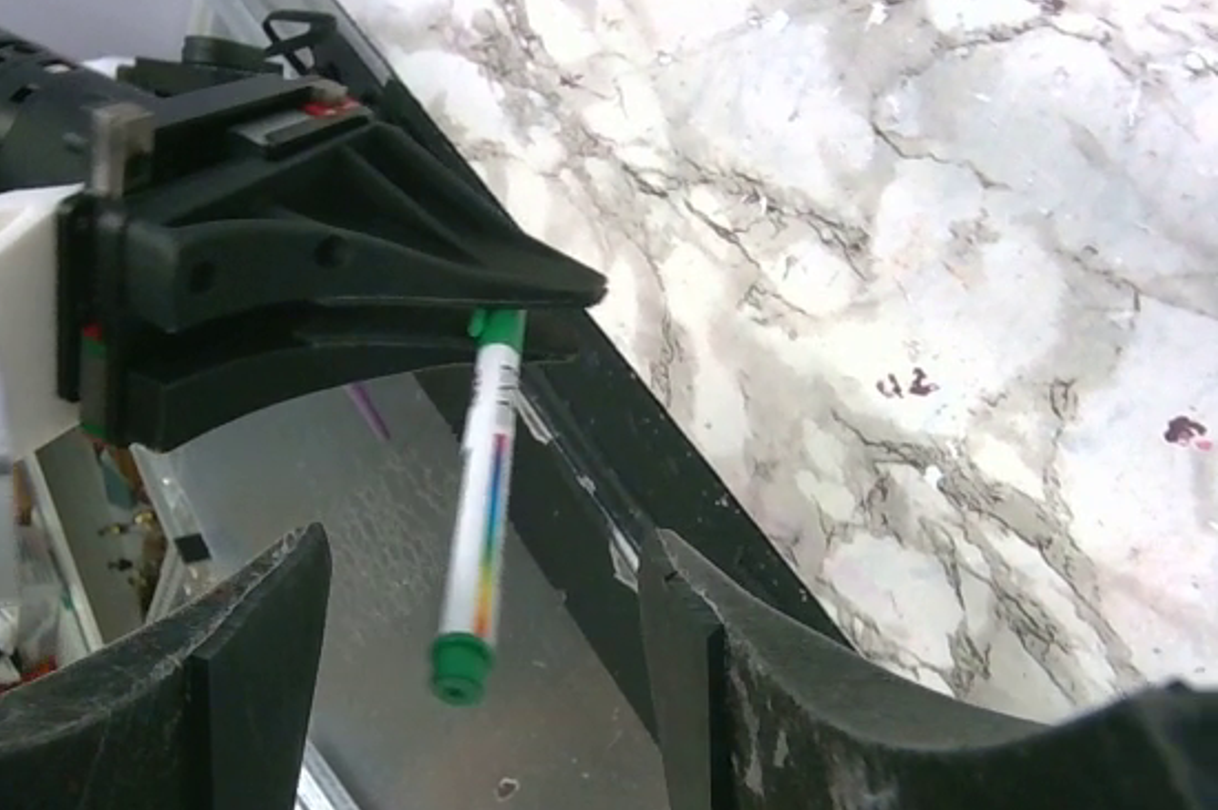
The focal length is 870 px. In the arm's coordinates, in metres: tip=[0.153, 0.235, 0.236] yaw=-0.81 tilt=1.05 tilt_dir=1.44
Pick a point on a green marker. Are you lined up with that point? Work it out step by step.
Green marker: at (461, 656)
Spot straight below the gripper: (492, 542)
Gap right in the image: about 0.007 m, after correcting for the viewing angle (in raw pixels, the point is left of the landing spot)
Gap up in the image: about -0.015 m
Image right, in the arm's axes = (cos(yaw), sin(yaw)) = (cos(-0.81), sin(-0.81)) = (0.689, -0.724)
Image up, in the arm's axes = (-sin(yaw), cos(yaw)) = (0.724, 0.689)
Move = gap right * image right + gap up * image up = 0.007 * (0.689, -0.724) + (-0.015) * (0.724, 0.689) = (-0.006, -0.015) m
Goal = tip + move = (0.153, 0.235) + (-0.006, -0.015) = (0.147, 0.220) m
Length of the move = sqrt((-0.006)^2 + (-0.015)^2) = 0.016 m
Lined up (within 0.02 m)? 0.016 < 0.02, so yes
